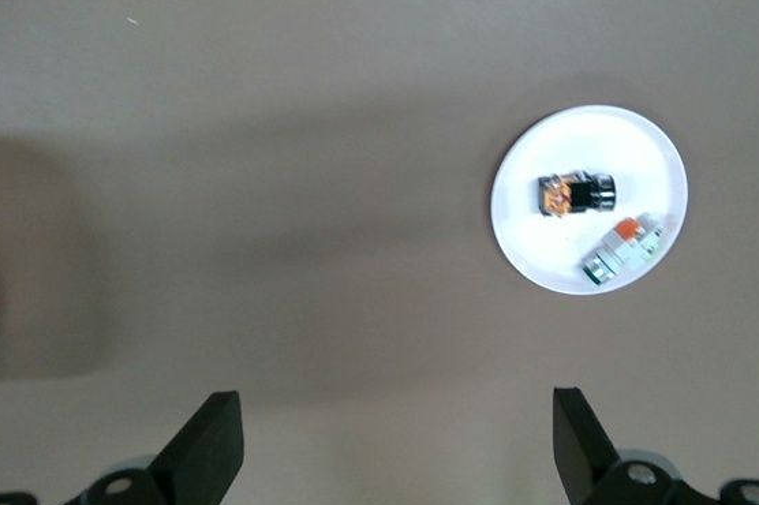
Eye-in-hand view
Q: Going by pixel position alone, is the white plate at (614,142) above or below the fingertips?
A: The white plate at (614,142) appears above the fingertips in the image.
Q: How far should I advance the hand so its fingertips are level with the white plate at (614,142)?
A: About 0.340 m along the axis.
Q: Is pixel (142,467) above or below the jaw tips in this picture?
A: Pixel (142,467) appears below the jaw tips in the picture.
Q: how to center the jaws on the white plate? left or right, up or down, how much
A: 0.186 m right and 0.081 m up should do it.
